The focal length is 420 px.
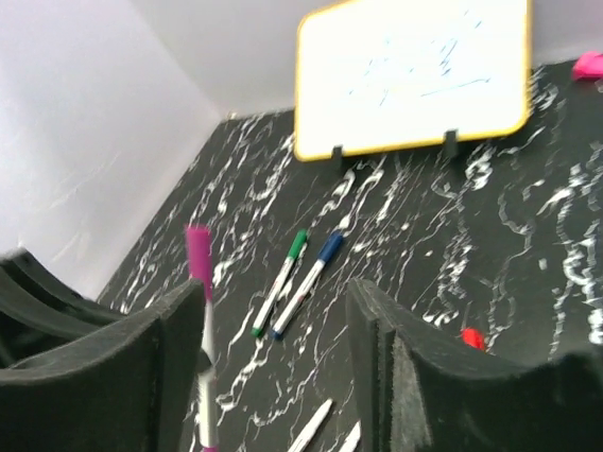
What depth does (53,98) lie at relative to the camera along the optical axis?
0.666 meters

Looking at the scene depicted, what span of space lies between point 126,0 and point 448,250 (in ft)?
2.342

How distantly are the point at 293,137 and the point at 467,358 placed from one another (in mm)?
651

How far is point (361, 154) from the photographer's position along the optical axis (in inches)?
22.82

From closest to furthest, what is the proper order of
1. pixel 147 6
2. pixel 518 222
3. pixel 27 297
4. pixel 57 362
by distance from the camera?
1. pixel 57 362
2. pixel 27 297
3. pixel 518 222
4. pixel 147 6

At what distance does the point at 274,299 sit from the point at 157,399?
1.276 feet

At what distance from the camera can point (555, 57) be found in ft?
1.657

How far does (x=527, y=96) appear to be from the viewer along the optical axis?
43.1 cm

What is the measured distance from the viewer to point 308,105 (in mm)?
592

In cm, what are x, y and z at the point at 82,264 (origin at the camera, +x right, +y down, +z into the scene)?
(-37.5, 6.6, 70.6)

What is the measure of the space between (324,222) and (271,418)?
240mm

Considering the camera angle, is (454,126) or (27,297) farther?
(454,126)

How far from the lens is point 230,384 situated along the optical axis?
1.446 ft

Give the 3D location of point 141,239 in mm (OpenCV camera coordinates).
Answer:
(-287, 24, 746)

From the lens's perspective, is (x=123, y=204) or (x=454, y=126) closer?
(x=454, y=126)

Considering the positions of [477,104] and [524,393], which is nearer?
[524,393]

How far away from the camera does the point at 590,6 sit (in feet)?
1.529

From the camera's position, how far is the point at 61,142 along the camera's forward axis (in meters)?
0.676

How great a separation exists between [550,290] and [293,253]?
0.273 m

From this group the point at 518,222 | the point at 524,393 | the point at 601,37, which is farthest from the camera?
the point at 601,37

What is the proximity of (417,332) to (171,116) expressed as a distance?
2.708 ft

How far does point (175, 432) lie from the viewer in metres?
0.110

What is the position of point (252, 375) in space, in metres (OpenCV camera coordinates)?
(-0.052, 0.158, 0.435)
